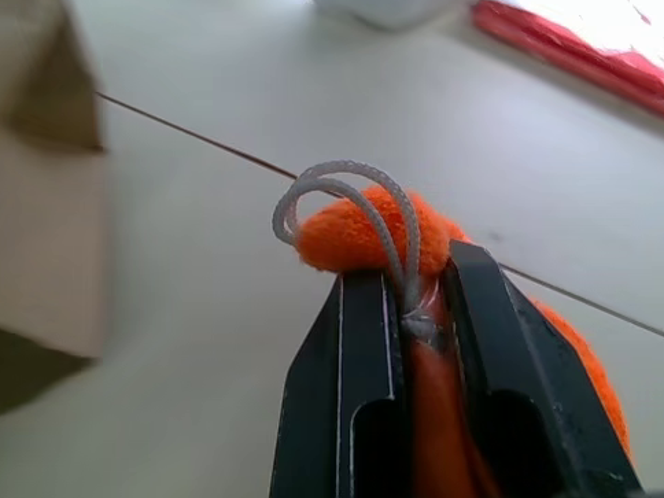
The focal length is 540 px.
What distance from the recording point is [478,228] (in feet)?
0.833

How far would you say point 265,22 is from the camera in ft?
1.179

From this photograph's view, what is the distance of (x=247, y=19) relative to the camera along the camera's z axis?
1.179 feet

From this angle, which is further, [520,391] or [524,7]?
[524,7]

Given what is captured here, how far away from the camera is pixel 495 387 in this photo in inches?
2.45

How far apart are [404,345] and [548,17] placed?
36.4 cm

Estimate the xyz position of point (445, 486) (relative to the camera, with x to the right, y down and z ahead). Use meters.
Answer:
(0.014, 0.029, 0.066)

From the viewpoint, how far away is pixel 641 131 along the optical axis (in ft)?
1.093

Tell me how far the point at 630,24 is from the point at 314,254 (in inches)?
15.88

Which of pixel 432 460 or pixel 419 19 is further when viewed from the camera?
pixel 419 19

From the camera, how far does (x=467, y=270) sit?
0.260 ft

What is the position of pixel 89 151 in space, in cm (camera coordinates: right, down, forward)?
(-10.1, -4.1, 22.9)

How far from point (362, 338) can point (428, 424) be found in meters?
0.014

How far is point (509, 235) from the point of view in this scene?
254 millimetres

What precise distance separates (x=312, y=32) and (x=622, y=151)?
0.213 metres

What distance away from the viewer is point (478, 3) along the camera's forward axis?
0.371 metres

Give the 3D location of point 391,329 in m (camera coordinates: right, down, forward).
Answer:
(0.008, 0.011, 0.072)

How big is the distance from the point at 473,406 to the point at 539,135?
28.7cm

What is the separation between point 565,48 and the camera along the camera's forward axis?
35.4 cm

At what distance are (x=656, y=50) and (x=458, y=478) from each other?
0.396 m
